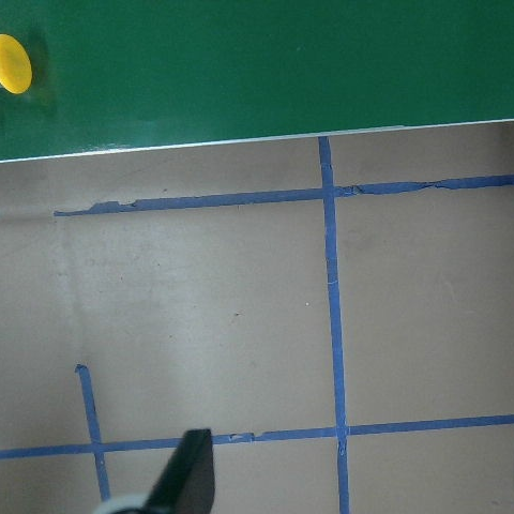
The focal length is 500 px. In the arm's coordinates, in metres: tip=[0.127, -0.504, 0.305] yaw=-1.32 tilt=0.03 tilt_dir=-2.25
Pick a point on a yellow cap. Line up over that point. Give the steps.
Yellow cap: at (9, 61)
Spot straight below the gripper: (331, 273)
Gap right in the picture: about -0.224 m
Gap up in the picture: about 0.173 m
Picture right, in the arm's axes = (cos(yaw), sin(yaw)) = (cos(-1.32), sin(-1.32)) = (0.248, -0.969)
Picture up, in the arm's axes = (-sin(yaw), cos(yaw)) = (0.969, 0.248)
Move = gap right * picture right + gap up * picture up = -0.224 * (0.248, -0.969) + 0.173 * (0.969, 0.248) = (0.112, 0.260) m
Target = tip + move = (0.127, -0.504) + (0.112, 0.260) = (0.239, -0.244) m
Distance to move = sqrt(0.112^2 + 0.260^2) = 0.283 m
Lined up to begin with (within 0.02 m)? 0.283 >= 0.02, so no
